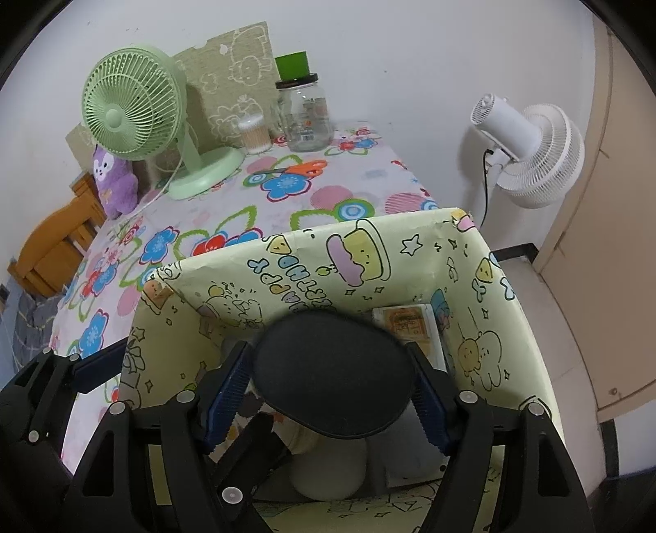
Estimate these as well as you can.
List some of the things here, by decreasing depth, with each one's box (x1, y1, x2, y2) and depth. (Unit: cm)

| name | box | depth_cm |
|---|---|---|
| cotton swab container | [238, 114, 272, 154] | 41.5 |
| orange scissors | [285, 160, 327, 179] | 36.6 |
| clear glass jar | [273, 73, 334, 152] | 34.6 |
| yellow cartoon storage box | [119, 209, 562, 533] | 15.4 |
| white round container | [289, 437, 367, 501] | 12.0 |

